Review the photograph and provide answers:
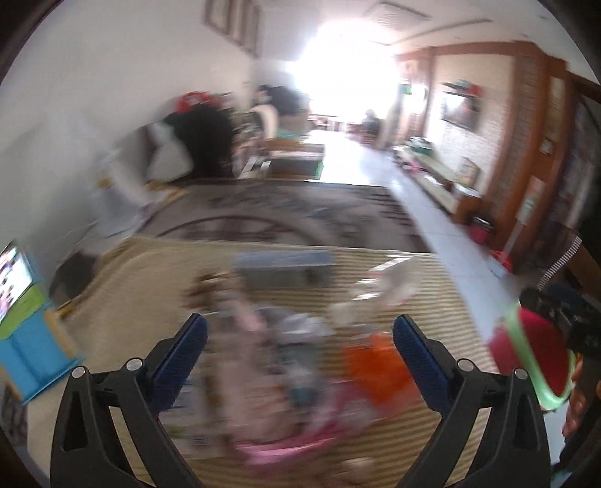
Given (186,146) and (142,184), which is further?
(186,146)

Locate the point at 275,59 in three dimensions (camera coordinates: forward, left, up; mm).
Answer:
(2513, 385, 2864)

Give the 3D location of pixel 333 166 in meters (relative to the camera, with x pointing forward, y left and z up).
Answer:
(3.092, -0.449, 1.218)

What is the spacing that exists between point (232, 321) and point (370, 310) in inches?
7.93

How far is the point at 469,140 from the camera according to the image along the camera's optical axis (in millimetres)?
2095

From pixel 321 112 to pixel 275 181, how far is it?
4881mm

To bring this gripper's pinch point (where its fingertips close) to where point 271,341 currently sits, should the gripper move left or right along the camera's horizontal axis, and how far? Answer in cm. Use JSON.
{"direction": "left", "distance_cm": 3.3}

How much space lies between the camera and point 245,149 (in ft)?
4.500

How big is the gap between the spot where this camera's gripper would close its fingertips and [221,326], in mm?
138

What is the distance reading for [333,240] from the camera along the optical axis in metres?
0.474

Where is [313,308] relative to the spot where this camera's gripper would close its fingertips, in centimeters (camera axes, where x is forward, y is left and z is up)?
(20.5, -1.8, -4.7)

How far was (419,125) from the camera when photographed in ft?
10.415

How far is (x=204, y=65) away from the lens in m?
0.956

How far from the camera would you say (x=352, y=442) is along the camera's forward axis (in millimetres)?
187

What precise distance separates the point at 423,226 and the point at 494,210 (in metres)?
0.901

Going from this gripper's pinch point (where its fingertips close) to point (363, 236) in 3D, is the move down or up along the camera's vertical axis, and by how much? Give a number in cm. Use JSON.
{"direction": "up", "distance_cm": 7.0}

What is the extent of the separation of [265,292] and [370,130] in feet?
16.438

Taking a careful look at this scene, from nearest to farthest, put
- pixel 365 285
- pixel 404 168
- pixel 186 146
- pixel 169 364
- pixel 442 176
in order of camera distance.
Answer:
pixel 169 364
pixel 365 285
pixel 186 146
pixel 442 176
pixel 404 168

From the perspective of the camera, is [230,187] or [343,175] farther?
[343,175]

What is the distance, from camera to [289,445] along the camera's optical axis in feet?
0.550

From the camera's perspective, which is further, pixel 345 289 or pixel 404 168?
pixel 404 168

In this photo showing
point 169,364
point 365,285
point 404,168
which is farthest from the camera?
point 404,168

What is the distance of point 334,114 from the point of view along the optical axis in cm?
452.6

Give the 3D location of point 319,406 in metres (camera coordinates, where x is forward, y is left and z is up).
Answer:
(0.197, -0.018, -0.156)

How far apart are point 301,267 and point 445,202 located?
2621 mm

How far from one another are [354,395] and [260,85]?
370.1 cm

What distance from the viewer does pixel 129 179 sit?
0.460m
